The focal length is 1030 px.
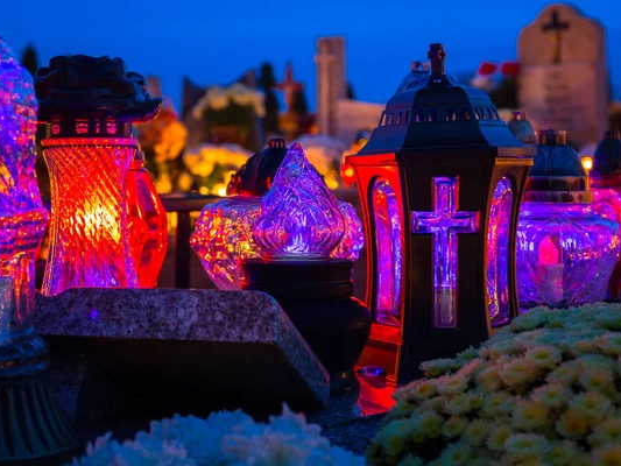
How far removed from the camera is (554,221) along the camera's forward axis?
10.6 ft

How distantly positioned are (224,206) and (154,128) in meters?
8.98

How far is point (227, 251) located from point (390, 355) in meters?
0.58

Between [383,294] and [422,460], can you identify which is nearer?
[422,460]

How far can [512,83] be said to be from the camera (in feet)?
51.3

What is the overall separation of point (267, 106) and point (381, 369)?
15.3 m

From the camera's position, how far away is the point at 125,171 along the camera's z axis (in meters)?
2.66

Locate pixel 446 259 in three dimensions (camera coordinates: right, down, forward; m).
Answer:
(0.36, 0.07, 2.73)

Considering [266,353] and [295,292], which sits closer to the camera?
[266,353]

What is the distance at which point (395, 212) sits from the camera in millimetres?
2851

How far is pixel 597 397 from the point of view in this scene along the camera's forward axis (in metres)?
1.54

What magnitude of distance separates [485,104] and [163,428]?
1586 mm

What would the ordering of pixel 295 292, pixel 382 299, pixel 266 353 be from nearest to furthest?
pixel 266 353 < pixel 295 292 < pixel 382 299

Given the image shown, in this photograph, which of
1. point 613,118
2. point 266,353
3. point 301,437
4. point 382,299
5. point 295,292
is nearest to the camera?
point 301,437

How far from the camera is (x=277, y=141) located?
10.5ft

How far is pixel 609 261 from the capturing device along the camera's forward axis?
130 inches

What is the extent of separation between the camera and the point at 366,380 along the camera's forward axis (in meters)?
2.69

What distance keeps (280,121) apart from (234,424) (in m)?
16.4

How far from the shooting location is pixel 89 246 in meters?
2.58

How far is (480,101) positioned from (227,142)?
12.1 m

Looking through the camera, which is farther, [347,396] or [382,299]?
[382,299]

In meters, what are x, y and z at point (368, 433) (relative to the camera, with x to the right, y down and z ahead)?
(0.12, 0.41, 2.10)

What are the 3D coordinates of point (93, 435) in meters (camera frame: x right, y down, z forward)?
(-0.42, 0.40, 2.01)
